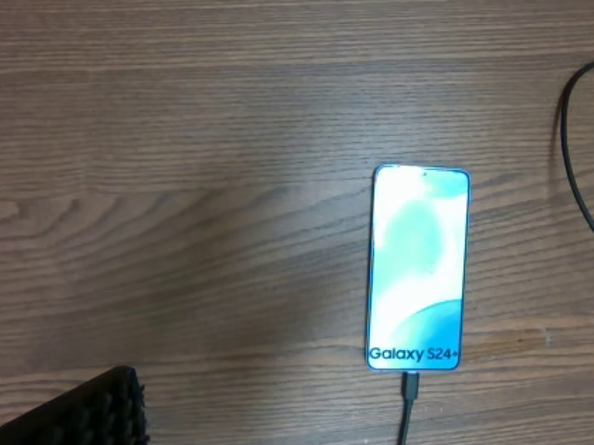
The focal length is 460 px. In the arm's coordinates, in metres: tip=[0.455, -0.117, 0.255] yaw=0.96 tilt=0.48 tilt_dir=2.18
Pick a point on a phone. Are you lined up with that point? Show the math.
Phone: at (423, 194)
Going straight down, the gripper lands at: (305, 270)
Offset right in the picture ≈ 0.089 m
Offset up in the picture ≈ 0.058 m
Picture right, in the arm's axes = (cos(yaw), sin(yaw)) = (cos(0.96), sin(0.96)) = (0.574, 0.819)
Picture up, in the arm's axes = (-sin(yaw), cos(yaw)) = (-0.819, 0.574)
Move = offset right × picture right + offset up × picture up = 0.089 × (0.574, 0.819) + 0.058 × (-0.819, 0.574) = (0.004, 0.106) m
Target = tip + move = (0.455, -0.117) + (0.004, 0.106) = (0.459, -0.011) m
Length of the move = √(0.004² + 0.106²) = 0.106 m
Lined up (within 0.02 m)? 0.106 ≥ 0.02, so no
